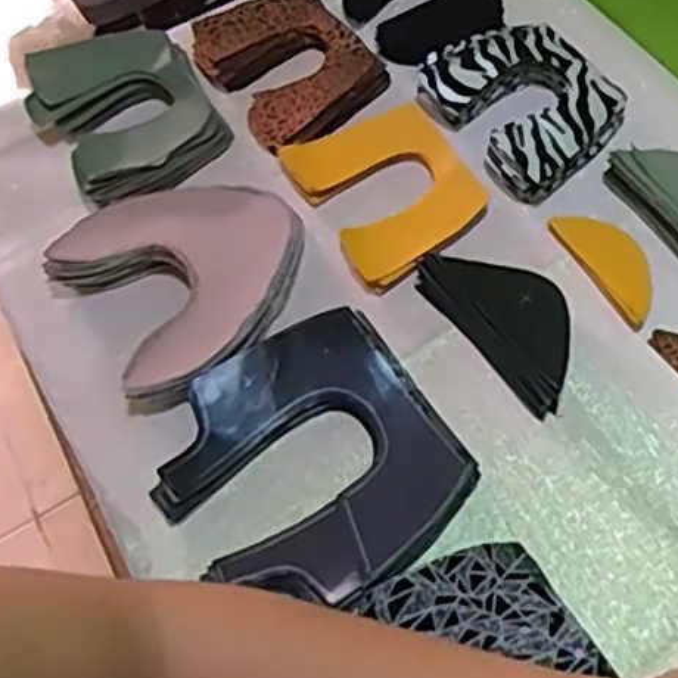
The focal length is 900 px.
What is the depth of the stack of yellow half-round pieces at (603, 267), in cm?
69.6
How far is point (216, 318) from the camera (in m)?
0.663
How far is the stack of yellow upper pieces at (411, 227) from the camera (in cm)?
73.8
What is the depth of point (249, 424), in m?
0.589
